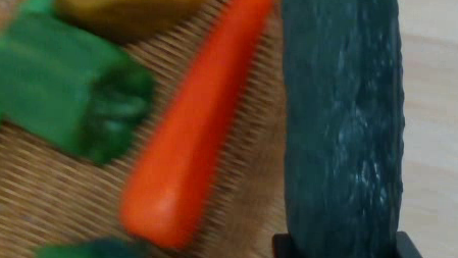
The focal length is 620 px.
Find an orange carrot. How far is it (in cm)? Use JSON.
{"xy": [172, 177], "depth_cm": 32.7}
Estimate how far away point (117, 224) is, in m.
0.38
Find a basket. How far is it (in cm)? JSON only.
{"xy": [24, 196], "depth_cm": 39.7}
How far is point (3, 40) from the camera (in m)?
0.35
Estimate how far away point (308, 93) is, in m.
0.17
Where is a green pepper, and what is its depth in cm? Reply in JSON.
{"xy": [63, 84], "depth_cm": 33.1}
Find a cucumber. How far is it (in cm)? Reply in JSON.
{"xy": [342, 63], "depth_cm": 16.7}
